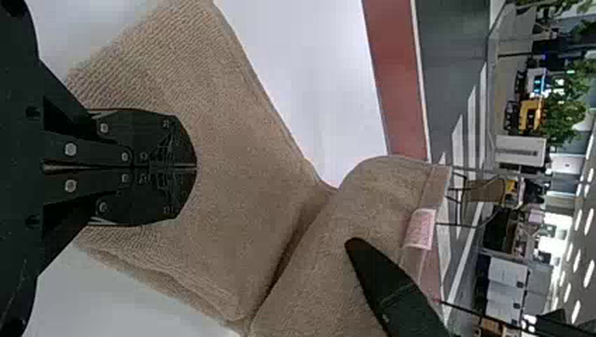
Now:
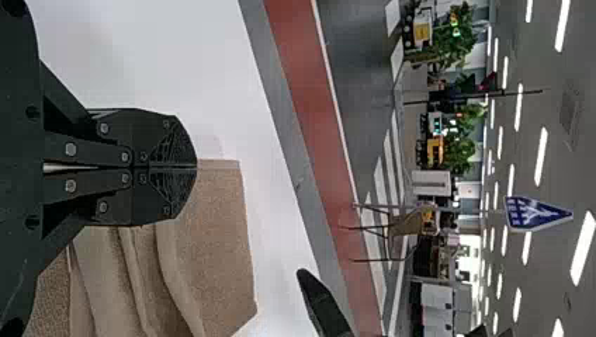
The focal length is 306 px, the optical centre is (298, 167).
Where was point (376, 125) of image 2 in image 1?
[461, 80]
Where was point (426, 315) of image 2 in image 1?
[492, 289]
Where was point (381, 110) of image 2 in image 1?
[470, 63]
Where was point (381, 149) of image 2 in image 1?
[464, 106]
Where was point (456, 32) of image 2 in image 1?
out of view
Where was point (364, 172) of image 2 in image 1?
[442, 130]
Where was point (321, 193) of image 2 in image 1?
[392, 147]
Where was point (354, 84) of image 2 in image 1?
[442, 30]
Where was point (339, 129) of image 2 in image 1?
[418, 81]
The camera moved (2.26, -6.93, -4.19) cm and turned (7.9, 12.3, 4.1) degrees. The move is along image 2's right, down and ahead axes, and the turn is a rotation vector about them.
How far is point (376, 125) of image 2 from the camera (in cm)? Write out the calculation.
Match in image 1: (461, 80)
Lens distortion: small
Corrected for the turn = (461, 80) rotated by (-7.9, -12.3, -4.1) degrees = (377, 121)
Shift in y = 121 - 125 = -4 px, too small to triangulate
Depth by eye ≈ 499.9 cm
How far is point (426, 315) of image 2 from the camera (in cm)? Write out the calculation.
Match in image 1: (492, 289)
Lens distortion: small
Corrected for the turn = (492, 289) rotated by (-7.9, -12.3, -4.1) degrees = (427, 313)
Shift in y = 313 - 315 = -2 px, too small to triangulate
Depth by eye ≈ 787.4 cm
